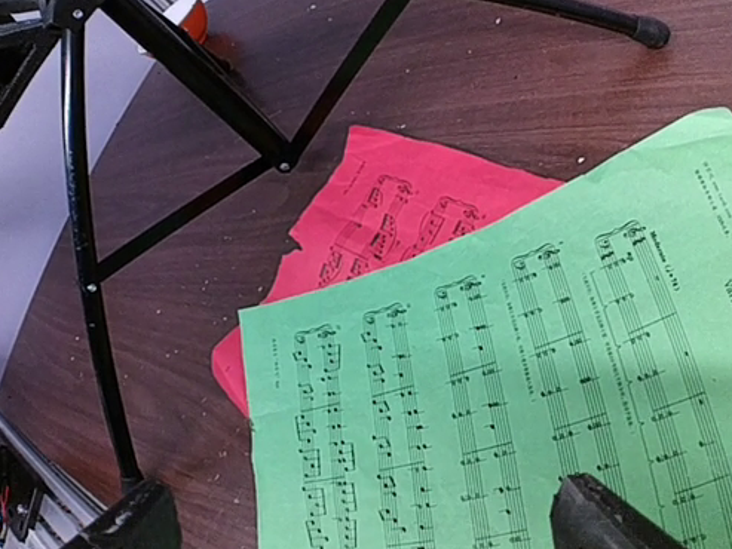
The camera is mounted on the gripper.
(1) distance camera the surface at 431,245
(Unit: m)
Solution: Approximately 0.278 m.
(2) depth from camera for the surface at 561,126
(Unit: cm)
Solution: It's about 26.6 cm away.
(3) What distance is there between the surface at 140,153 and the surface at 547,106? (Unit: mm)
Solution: About 484 mm.
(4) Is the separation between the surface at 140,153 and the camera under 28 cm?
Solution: No.
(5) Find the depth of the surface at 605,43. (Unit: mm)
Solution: 272 mm.
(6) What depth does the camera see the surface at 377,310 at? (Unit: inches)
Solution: I'd say 10.8 in.
